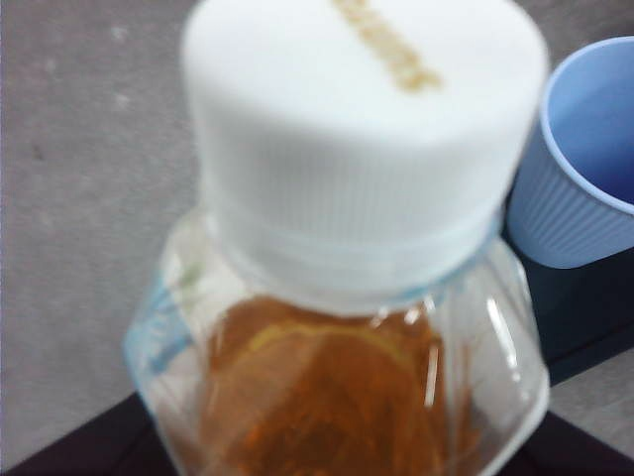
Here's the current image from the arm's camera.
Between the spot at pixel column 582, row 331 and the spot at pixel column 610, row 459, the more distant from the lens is the spot at pixel column 582, row 331.
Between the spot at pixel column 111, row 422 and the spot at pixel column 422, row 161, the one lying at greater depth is the spot at pixel column 422, row 161.
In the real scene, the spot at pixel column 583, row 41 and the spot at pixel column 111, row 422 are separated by 37.3 centimeters, point to point.
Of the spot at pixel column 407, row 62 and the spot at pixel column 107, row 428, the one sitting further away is the spot at pixel column 407, row 62.
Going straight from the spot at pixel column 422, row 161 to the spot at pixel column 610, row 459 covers 26.0 centimeters.
